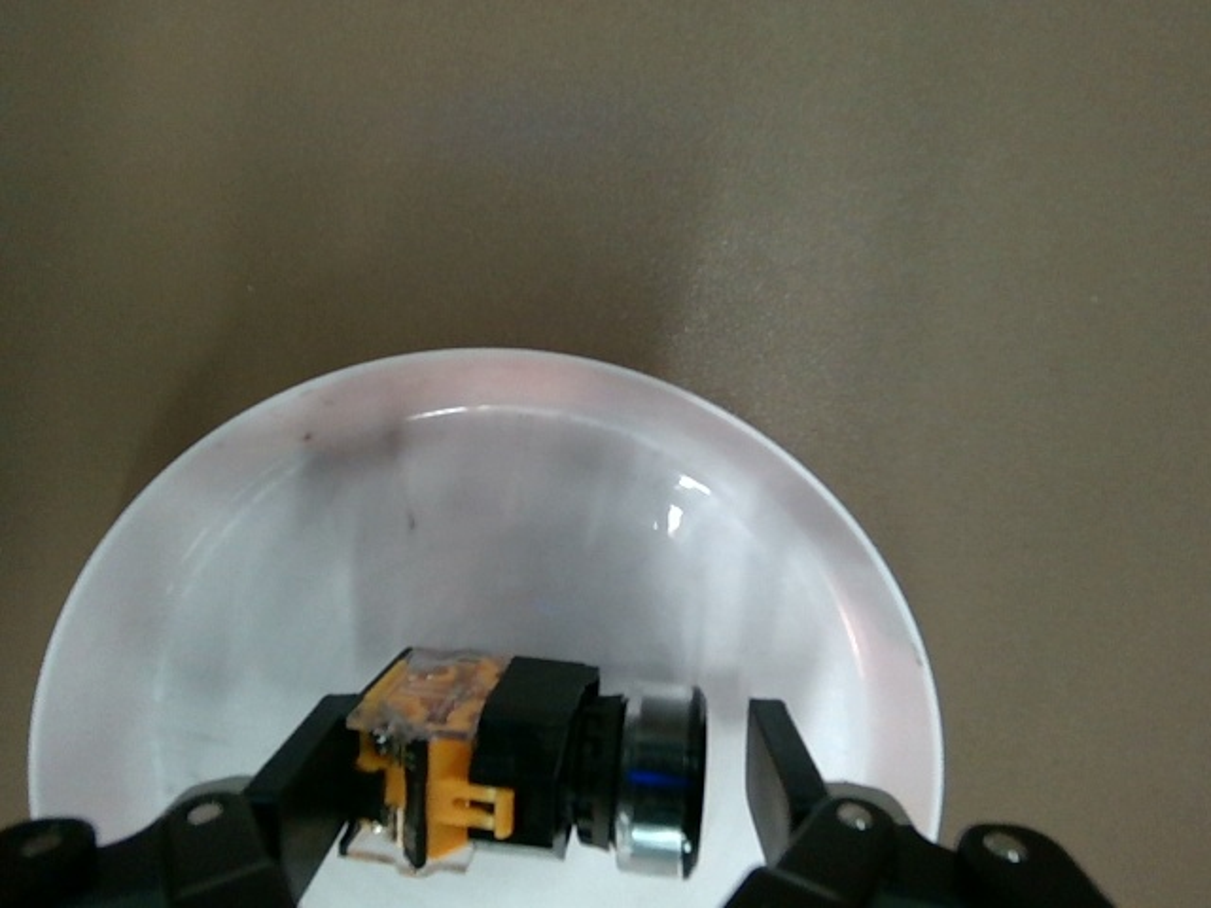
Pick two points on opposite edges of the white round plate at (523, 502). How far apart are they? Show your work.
Actual size ≈ 17.2 cm
Edge pixels: (57, 628), (914, 628)
Size in pixels = 914 − 57 = 857 px
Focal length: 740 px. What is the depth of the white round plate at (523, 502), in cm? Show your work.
Depth = focal length × actual size ÷ size in pixels = 740 × 17.2 ÷ 857 = 14.9 cm
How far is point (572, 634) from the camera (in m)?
0.16
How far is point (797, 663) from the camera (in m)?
0.16
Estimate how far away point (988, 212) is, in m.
0.16
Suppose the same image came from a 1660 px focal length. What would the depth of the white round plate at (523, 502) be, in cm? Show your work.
Depth = focal length × actual size ÷ size in pixels = 1660 × 17.2 ÷ 857 = 33.3 cm
